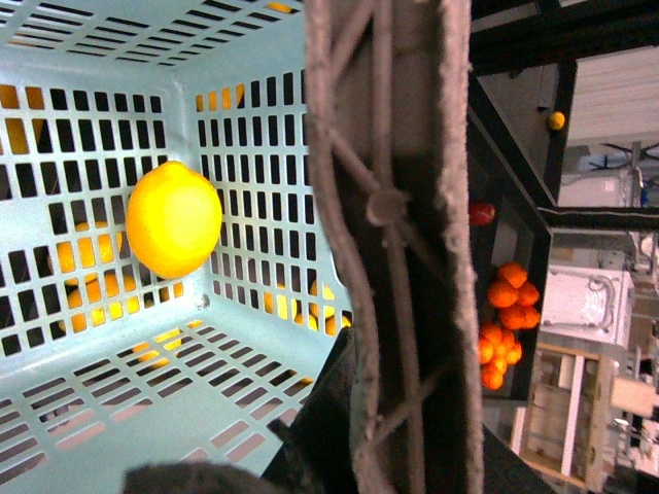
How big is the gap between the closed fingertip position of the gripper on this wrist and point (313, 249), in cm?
18.6

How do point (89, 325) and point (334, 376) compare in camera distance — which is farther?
point (89, 325)

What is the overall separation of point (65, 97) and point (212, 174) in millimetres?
105

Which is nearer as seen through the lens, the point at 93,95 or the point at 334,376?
the point at 334,376

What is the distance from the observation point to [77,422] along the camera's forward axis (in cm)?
23.5

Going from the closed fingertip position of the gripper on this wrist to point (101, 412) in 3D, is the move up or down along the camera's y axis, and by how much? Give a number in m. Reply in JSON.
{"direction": "down", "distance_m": 0.077}

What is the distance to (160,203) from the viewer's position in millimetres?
273

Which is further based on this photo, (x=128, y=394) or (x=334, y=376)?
(x=128, y=394)

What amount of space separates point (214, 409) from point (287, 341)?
0.076m

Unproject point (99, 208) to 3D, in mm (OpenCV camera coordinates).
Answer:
(-159, -30, 284)

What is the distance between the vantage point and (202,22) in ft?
0.761

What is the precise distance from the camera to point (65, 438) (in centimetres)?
22.3

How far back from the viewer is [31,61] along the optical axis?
0.235 meters

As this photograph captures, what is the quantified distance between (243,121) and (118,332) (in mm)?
186

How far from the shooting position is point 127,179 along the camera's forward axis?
295 millimetres

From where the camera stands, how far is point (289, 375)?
0.286 m

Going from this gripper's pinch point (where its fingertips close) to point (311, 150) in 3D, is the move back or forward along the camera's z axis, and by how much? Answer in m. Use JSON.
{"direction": "back", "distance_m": 0.030}

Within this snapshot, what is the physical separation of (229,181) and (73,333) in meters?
0.155

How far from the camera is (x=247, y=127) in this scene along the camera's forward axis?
286 millimetres

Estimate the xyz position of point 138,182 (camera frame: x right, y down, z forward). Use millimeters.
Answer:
(-130, -47, 279)

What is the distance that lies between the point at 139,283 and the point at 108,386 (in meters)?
0.082

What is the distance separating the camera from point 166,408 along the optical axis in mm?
250

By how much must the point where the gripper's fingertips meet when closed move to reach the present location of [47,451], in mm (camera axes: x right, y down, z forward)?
(-158, 86, 112)

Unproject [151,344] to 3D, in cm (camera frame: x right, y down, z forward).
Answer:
(-13.5, 7.1, 31.3)

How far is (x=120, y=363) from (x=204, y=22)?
0.752 feet
